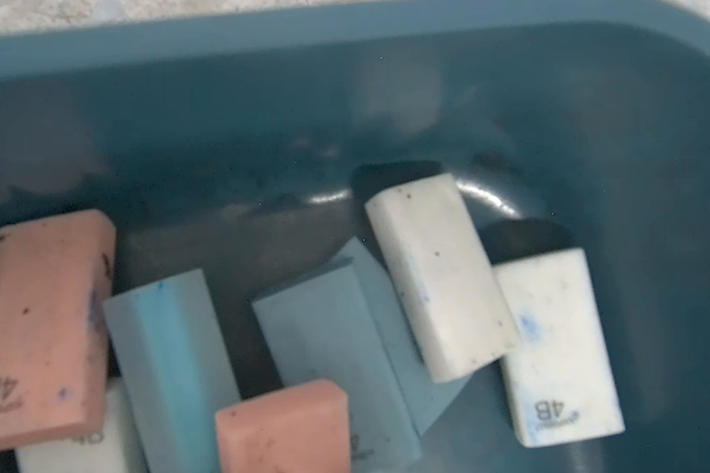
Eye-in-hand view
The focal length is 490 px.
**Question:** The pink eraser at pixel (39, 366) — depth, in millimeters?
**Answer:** ~92 mm

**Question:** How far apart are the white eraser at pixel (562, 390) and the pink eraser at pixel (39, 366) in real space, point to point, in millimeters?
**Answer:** ~121 mm

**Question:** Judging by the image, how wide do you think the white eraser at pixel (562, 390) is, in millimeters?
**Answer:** ~25 mm

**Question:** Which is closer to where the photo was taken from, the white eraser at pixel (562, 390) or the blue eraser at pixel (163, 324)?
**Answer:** The blue eraser

